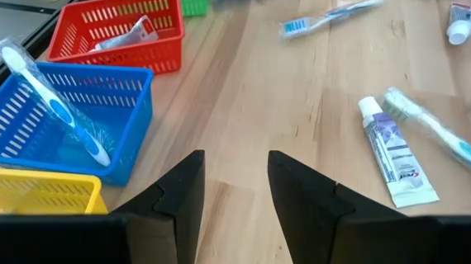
How much does the white toothpaste tube near <412, 192> measure along its longest side (centimetres)? Number only.
10.1

Which one is deeper in the image, the white toothpaste tube near <412, 192> or the blue basket near <19, 139>?
blue basket

